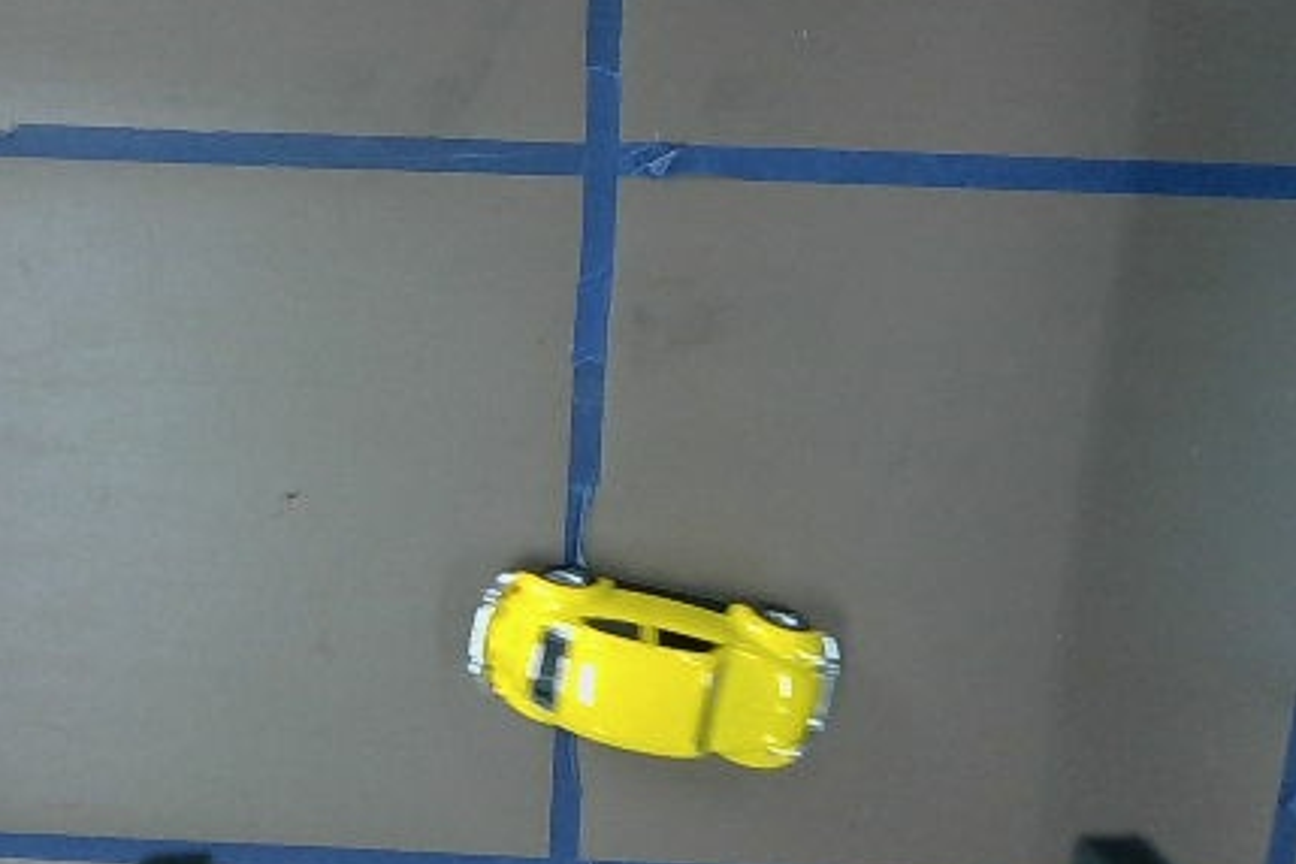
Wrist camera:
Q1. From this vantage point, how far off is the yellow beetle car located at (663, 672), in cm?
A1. It's about 43 centimetres away.

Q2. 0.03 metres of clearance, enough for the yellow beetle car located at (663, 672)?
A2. No.

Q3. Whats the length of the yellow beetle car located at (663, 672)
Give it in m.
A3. Maybe 0.11 metres.

